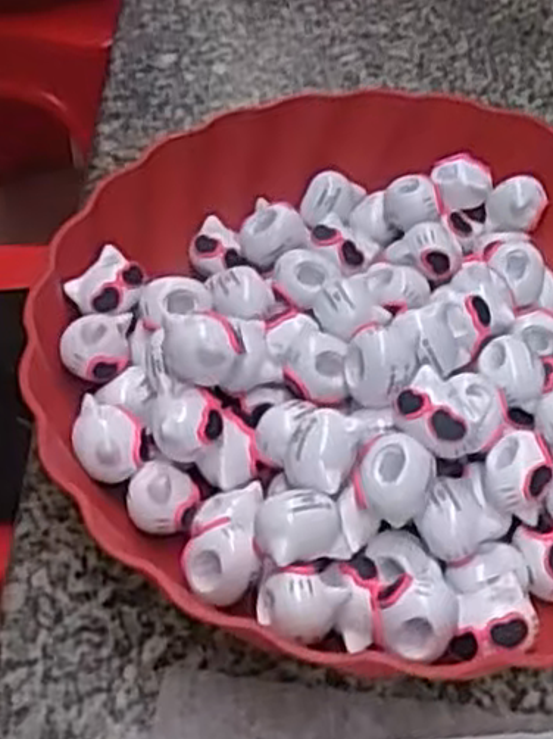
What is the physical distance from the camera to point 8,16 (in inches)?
41.38

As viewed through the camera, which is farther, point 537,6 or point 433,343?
point 537,6

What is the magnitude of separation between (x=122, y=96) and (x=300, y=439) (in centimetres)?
26.3

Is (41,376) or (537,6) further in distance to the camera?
(537,6)

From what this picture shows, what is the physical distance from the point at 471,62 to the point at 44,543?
1.163 feet

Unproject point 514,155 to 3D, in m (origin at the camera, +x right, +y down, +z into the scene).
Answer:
(0.100, -0.090, 0.418)

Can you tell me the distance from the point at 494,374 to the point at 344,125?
0.149m

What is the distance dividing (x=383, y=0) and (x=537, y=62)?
10.2 cm

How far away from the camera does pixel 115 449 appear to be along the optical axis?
0.317 meters

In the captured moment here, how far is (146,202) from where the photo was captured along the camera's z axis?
400 millimetres

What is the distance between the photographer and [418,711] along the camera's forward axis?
307 mm

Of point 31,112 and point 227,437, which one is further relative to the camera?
point 31,112

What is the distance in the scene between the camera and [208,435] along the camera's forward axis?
32.1 cm

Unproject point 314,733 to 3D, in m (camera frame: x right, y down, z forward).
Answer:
(0.011, 0.103, 0.301)

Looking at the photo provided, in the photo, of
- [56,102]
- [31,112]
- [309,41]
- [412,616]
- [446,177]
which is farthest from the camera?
[31,112]

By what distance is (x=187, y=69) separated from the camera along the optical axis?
0.528 m

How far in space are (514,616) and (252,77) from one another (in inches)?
13.32

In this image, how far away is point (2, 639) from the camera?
318mm

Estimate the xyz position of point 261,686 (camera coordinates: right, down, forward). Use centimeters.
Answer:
(-0.5, 9.3, 31.2)

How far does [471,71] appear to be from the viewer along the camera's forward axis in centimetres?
53.9

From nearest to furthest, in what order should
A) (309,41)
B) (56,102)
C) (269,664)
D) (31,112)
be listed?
1. (269,664)
2. (309,41)
3. (56,102)
4. (31,112)

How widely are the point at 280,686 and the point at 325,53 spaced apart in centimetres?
35.7

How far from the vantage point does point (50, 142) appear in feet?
5.194
